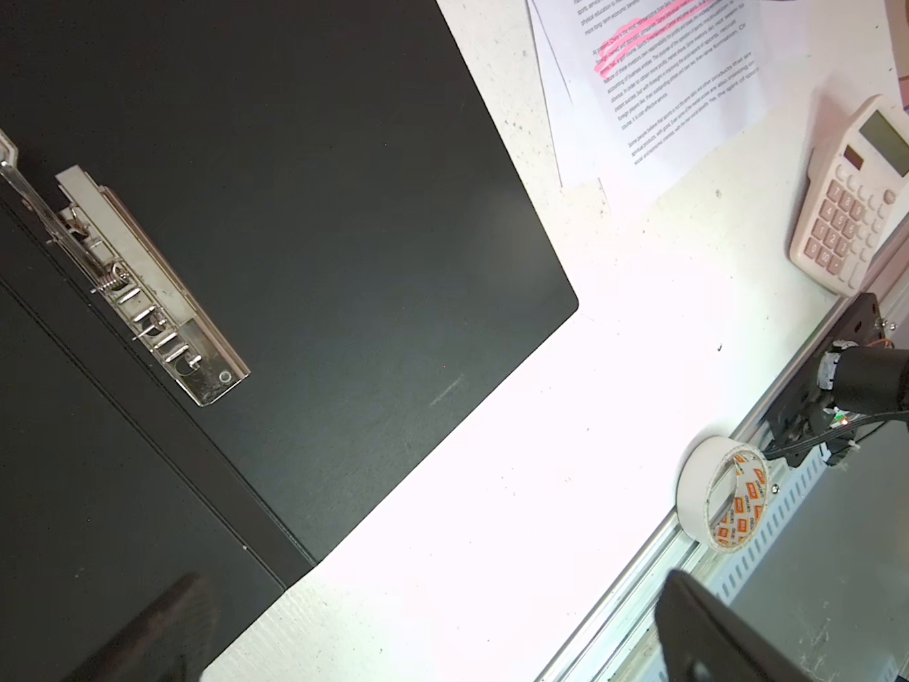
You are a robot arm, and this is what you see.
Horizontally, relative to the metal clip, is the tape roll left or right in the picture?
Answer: right
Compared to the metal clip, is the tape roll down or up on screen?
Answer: down
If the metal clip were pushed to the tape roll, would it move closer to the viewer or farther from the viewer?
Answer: farther
